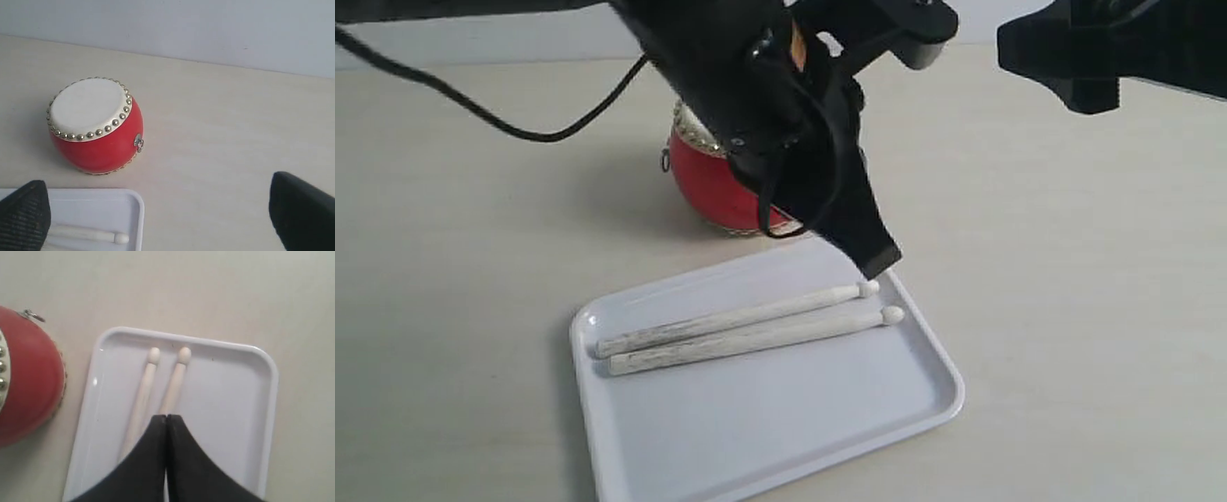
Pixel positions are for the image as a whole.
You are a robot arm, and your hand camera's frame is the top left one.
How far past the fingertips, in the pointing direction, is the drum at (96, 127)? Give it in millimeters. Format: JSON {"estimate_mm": 237}
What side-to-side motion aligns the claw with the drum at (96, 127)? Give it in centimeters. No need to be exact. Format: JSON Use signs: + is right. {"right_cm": -7}
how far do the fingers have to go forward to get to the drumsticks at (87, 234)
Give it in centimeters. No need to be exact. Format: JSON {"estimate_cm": 20}
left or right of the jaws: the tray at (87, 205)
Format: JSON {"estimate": "left"}
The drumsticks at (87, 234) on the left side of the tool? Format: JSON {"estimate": true}
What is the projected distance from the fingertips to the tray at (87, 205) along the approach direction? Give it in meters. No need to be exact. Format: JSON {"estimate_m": 0.23}
